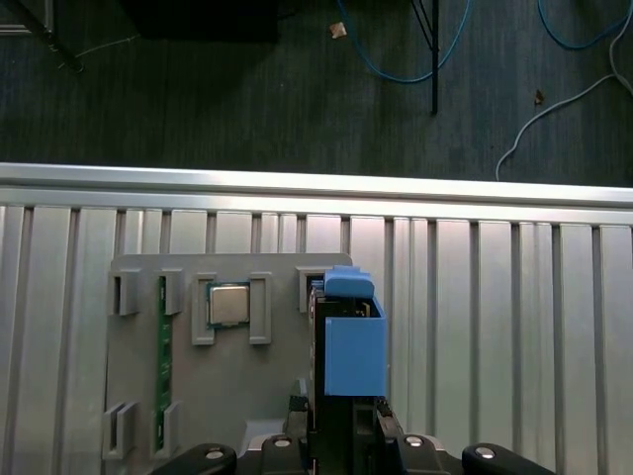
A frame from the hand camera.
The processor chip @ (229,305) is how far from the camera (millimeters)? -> The processor chip @ (229,305) sits about 324 millimeters away.
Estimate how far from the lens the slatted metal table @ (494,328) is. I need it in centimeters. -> It's about 35.4 centimeters away.
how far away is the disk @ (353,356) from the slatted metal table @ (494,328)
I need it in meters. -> Roughly 0.276 meters.
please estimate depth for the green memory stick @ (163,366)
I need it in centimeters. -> It's 31.0 centimeters away.
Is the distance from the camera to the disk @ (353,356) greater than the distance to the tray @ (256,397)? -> no
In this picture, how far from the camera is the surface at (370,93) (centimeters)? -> 121.8 centimeters.
